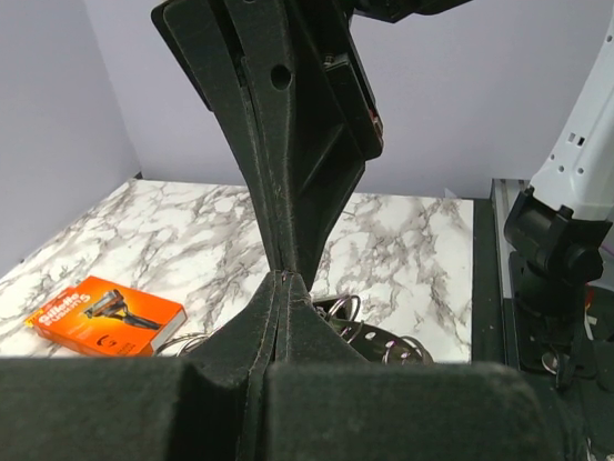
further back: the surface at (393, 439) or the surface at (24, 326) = the surface at (24, 326)
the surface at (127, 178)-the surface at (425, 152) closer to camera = the surface at (425, 152)
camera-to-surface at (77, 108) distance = 80.3 cm
